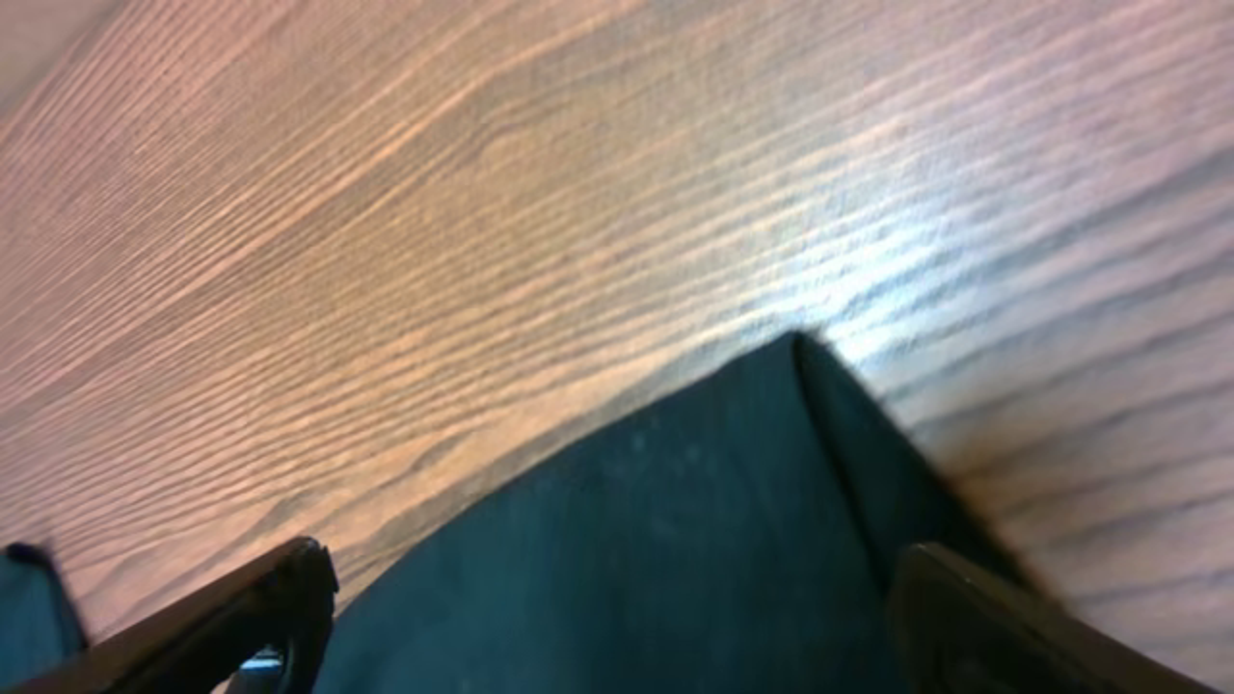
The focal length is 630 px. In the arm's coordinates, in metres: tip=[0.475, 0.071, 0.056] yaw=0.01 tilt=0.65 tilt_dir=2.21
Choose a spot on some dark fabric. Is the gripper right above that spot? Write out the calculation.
Dark fabric: at (670, 567)
Where the gripper would land: (718, 507)
Gap right in the image ≈ -0.013 m
Gap up in the image ≈ -0.016 m
Image right, in the arm's axes = (cos(yaw), sin(yaw)) = (cos(0.01), sin(0.01)) = (1.000, 0.010)
Image up, in the arm's axes = (-sin(yaw), cos(yaw)) = (-0.010, 1.000)
Move = gap right * image right + gap up * image up = -0.013 * (1.000, 0.010) + (-0.016) * (-0.010, 1.000) = (-0.013, -0.016) m
Target = tip + move = (0.475, 0.071) + (-0.013, -0.016) = (0.462, 0.055) m
Length of the move = sqrt((-0.013)^2 + (-0.016)^2) = 0.021 m
Lined up (within 0.02 m)? 0.021 >= 0.02, so no
